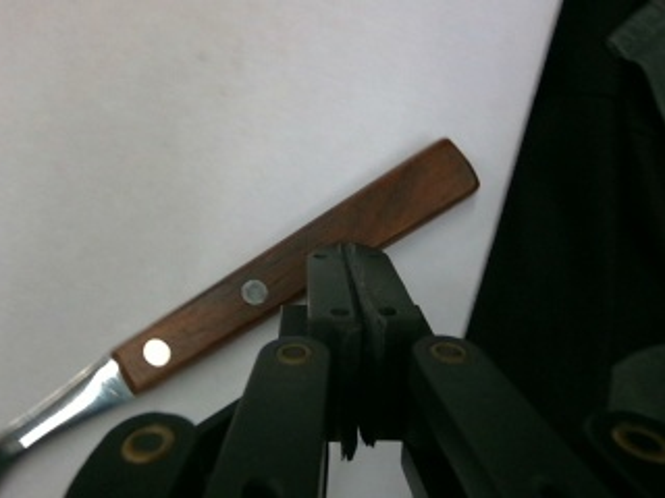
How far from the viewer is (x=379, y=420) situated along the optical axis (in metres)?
0.076

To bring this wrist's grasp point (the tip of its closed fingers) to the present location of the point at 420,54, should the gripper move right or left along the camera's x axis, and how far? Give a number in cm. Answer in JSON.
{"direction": "right", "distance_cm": 2.1}

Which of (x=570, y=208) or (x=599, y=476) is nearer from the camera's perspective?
(x=599, y=476)

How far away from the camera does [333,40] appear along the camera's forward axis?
12.3 cm

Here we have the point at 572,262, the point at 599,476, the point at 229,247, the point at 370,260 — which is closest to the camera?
the point at 599,476

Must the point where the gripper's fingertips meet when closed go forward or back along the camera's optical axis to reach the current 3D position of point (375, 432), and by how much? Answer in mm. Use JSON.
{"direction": "back", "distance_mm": 37}

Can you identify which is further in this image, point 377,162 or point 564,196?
point 564,196

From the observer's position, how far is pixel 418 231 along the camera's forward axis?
0.385ft

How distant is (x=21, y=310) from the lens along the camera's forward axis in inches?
4.33

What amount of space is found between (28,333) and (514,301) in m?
0.162

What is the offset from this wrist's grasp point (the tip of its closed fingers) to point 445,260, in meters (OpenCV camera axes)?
(0.026, -0.005, 0.005)

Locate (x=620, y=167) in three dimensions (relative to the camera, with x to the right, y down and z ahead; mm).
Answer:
(111, -32, 181)

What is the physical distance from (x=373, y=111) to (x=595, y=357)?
133 mm

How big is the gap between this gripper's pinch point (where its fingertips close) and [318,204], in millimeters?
21

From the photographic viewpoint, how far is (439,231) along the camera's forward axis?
0.119 metres

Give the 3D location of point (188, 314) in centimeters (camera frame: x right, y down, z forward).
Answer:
(-3.5, 1.6, 10.7)

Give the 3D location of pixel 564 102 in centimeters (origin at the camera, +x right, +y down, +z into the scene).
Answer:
(9.0, -5.7, 17.9)

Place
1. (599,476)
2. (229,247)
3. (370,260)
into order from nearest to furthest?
1. (599,476)
2. (370,260)
3. (229,247)

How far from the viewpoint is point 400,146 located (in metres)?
0.121

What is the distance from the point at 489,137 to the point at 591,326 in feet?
0.329

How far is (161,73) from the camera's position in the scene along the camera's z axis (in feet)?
0.390

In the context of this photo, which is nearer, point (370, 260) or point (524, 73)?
point (370, 260)

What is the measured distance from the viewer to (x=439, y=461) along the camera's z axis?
0.216 ft

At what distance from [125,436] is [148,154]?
0.271 feet

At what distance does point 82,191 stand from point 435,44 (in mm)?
103

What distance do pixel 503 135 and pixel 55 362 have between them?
130 mm

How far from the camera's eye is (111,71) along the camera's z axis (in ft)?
0.387
